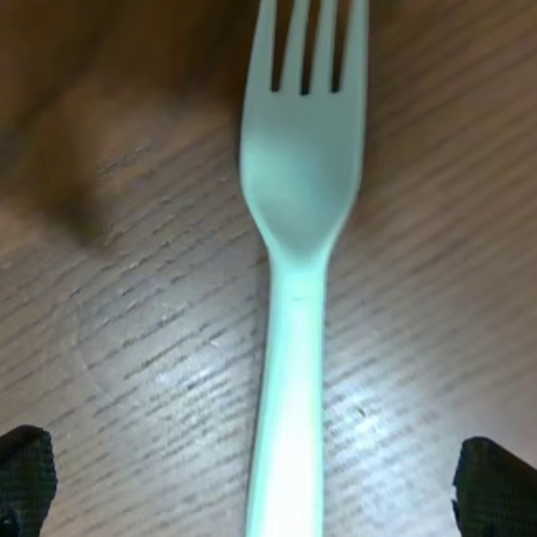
Estimate how far the white plastic fork at (x=295, y=214) sits to the left or right of the gripper tips. Give it in cm. Tell me briefly.
Close to 1.0 cm to the right.

How should the TCP move vertically in its camera image, up or down, to point straight at the white plastic fork at (x=295, y=214)? Tell me briefly.
Up, toward the white plastic fork at (x=295, y=214).

